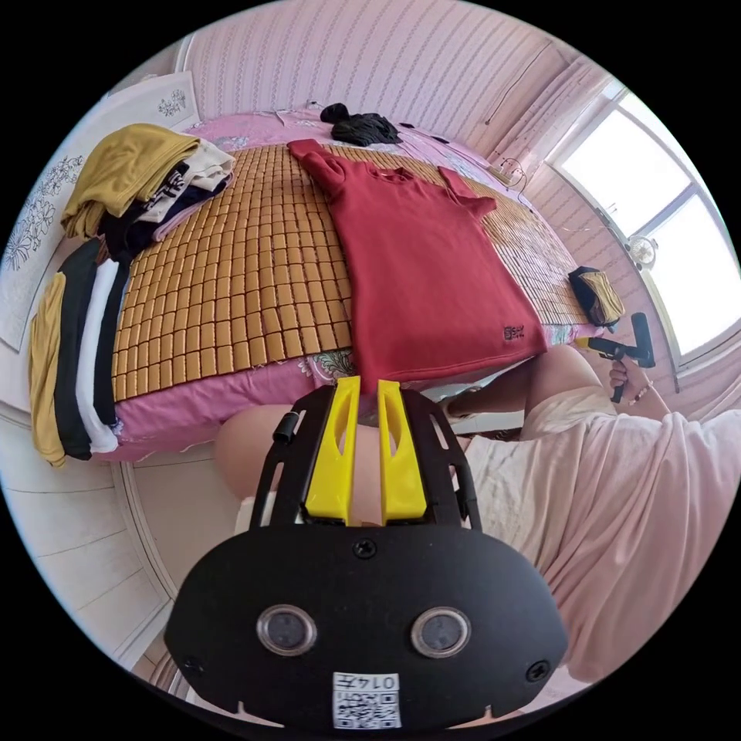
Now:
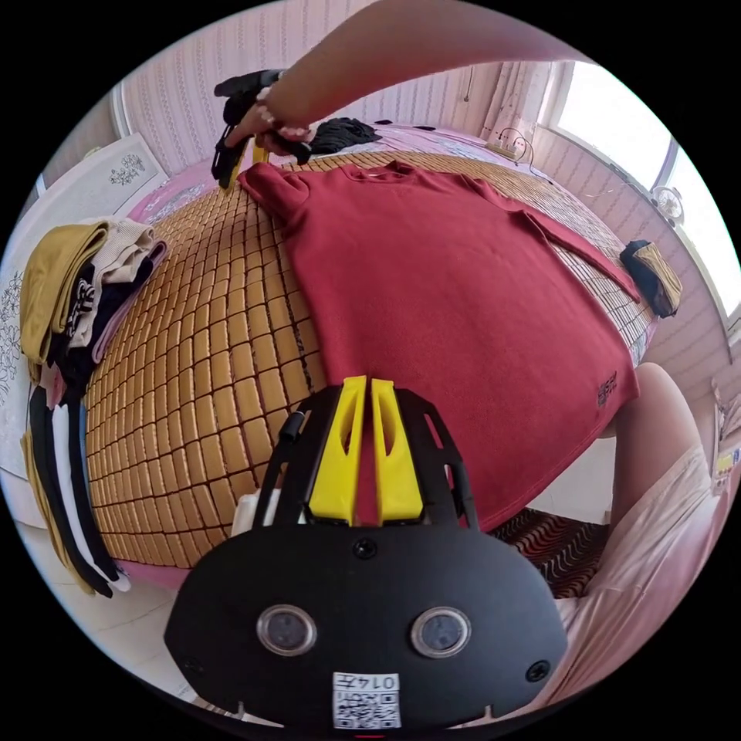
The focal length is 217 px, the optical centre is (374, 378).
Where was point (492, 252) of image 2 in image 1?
[449, 241]
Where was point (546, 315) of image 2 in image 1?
[474, 278]
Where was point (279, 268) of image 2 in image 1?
[324, 218]
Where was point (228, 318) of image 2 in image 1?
[292, 235]
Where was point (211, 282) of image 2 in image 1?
[273, 213]
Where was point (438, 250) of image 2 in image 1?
[417, 233]
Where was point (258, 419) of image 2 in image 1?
[311, 284]
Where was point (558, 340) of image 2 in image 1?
[479, 292]
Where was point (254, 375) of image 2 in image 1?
[310, 265]
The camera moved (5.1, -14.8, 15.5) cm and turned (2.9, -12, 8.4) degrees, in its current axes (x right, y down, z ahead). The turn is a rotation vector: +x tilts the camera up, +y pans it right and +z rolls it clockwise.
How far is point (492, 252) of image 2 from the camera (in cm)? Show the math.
Same point in image 1: (449, 241)
Lens distortion: too large to triangulate
Depth by eye ≈ 25.0 cm
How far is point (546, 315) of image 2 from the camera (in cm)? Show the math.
Same point in image 1: (474, 278)
Lens distortion: too large to triangulate
Depth by eye ≈ 21.1 cm
